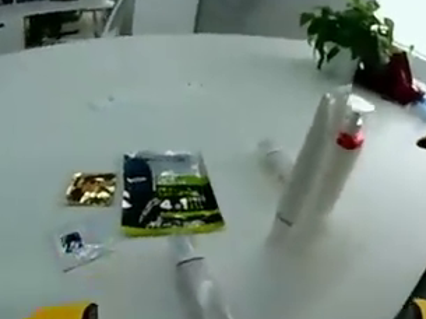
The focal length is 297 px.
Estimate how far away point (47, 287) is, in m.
0.223
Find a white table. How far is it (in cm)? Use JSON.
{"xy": [3, 131], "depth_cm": 39.4}
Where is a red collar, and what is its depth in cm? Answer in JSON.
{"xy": [348, 137], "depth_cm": 30.5}
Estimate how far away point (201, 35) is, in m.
1.214
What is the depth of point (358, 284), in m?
0.308
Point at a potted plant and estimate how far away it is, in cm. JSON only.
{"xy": [355, 32], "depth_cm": 89.2}
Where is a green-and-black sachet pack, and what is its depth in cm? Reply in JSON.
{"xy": [168, 193], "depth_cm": 36.4}
